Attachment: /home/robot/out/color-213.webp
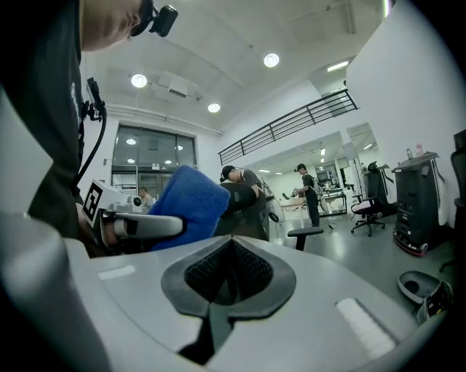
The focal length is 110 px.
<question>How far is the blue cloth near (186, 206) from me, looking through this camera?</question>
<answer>About 0.14 metres.</answer>
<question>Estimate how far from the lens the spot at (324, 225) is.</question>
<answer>About 2.14 metres.</answer>
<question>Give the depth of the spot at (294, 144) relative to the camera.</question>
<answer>About 3.33 metres.</answer>
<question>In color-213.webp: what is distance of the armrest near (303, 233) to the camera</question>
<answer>About 0.62 metres.</answer>
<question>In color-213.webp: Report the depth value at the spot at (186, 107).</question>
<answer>About 4.50 metres.</answer>
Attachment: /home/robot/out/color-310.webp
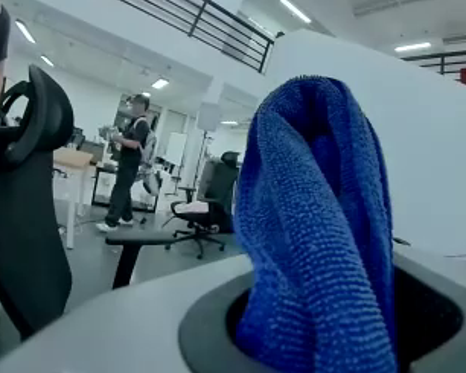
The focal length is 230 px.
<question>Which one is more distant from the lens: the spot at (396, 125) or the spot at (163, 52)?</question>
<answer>The spot at (163, 52).</answer>
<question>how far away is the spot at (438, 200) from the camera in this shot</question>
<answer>About 1.52 metres.</answer>
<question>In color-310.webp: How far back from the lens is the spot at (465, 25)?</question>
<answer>About 2.86 metres.</answer>
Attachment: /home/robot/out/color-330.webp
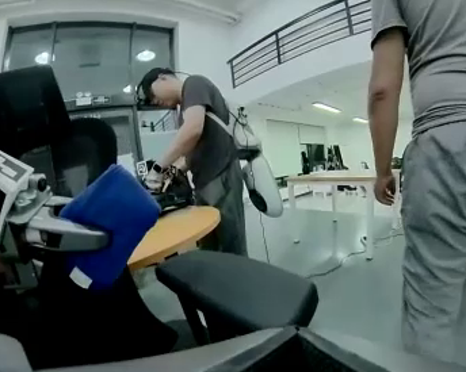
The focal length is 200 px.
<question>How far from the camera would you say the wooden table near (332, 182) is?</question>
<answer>About 1.70 metres.</answer>
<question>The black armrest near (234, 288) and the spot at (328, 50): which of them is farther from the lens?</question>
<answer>The spot at (328, 50).</answer>
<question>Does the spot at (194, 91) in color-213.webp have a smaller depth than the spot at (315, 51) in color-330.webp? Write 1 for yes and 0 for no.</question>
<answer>0</answer>
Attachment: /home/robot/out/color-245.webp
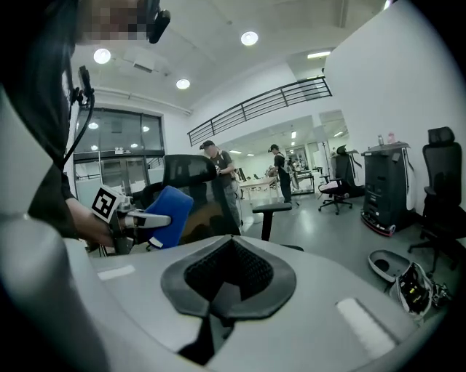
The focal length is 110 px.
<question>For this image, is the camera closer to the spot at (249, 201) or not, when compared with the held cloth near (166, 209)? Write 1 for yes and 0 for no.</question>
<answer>0</answer>
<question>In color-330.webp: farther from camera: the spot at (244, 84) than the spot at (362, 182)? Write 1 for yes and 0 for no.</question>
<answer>1</answer>
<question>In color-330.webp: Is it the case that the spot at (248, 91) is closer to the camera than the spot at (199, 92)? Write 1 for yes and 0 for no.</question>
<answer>0</answer>
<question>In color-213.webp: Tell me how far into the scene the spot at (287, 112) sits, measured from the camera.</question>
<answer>About 3.52 metres.</answer>
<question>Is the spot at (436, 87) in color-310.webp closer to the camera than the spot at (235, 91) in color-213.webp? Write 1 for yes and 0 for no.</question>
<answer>1</answer>
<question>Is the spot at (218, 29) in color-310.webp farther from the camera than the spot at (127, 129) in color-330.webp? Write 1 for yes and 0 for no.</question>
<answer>0</answer>
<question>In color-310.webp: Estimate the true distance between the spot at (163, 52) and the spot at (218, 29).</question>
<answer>About 1.08 metres.</answer>
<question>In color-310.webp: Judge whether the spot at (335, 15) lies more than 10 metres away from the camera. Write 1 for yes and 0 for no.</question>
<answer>0</answer>
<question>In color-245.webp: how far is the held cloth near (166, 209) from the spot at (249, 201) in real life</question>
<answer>About 3.74 metres.</answer>
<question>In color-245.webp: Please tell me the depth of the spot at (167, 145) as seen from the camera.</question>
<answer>About 4.31 metres.</answer>
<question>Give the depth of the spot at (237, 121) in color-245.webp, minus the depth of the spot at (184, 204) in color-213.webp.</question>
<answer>3.85 metres.</answer>
